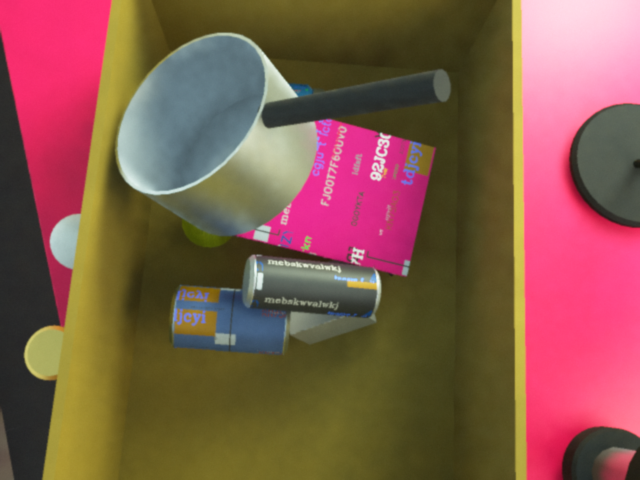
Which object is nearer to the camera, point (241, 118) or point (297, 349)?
point (241, 118)

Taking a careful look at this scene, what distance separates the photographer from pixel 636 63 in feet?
2.904

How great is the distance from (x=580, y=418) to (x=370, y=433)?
252mm

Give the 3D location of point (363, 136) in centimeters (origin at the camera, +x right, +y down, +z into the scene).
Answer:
(4.8, -11.4, 71.9)

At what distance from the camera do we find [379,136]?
0.721 meters

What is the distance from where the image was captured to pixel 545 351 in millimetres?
794

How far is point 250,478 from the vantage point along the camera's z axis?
74.5cm

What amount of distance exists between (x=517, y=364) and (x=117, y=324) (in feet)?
1.333

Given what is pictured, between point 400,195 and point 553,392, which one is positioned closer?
point 400,195

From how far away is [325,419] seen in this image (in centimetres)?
76.3

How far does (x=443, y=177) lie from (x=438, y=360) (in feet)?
0.756

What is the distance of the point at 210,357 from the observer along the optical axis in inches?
30.44

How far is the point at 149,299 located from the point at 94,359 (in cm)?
16.9

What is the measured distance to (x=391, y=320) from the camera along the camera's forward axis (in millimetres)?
792

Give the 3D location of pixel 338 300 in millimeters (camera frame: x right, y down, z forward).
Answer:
(18, 60, 648)

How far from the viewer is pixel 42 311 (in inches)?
56.39
